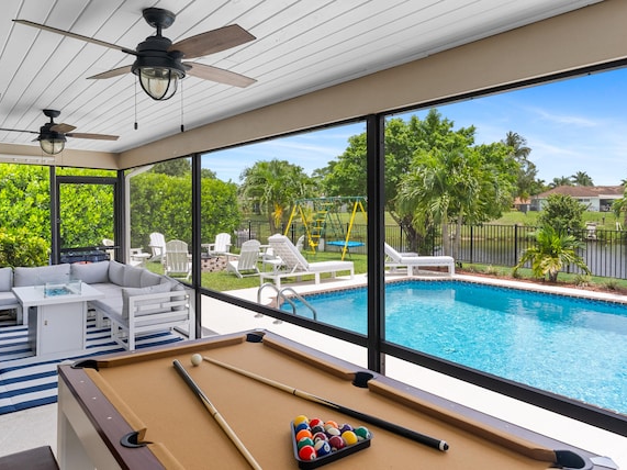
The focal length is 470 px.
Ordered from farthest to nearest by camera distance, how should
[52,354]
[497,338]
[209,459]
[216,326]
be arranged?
[497,338] > [216,326] > [52,354] > [209,459]

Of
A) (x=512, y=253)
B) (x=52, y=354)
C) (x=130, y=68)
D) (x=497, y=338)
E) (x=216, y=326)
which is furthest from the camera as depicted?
(x=512, y=253)

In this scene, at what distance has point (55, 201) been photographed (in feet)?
25.8

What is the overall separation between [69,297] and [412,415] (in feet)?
15.3

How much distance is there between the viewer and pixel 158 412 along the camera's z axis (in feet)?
6.02

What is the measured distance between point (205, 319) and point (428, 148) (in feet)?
31.0

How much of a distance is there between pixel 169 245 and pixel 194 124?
6343 mm

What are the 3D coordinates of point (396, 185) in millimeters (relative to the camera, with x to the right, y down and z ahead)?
(2620, -1566, 14773)

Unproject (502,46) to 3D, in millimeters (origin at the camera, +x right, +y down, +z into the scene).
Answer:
(1024, -1021, 2542)

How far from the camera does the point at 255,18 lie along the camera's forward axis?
96.9 inches

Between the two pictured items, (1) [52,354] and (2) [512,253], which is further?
(2) [512,253]

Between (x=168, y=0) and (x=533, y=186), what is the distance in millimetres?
11514

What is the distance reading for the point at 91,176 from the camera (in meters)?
8.38

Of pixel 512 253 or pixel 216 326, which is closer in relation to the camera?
pixel 216 326

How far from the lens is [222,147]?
5.33 m

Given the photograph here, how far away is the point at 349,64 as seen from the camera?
10.6ft

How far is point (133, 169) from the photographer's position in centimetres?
861

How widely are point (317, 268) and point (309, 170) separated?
6071mm

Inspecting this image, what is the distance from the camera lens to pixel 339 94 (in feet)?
12.1

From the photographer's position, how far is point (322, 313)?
10.6 metres

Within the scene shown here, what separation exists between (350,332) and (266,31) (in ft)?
7.28

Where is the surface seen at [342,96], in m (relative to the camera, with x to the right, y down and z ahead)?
(0.22, -1.08, 3.66)

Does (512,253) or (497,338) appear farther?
(512,253)
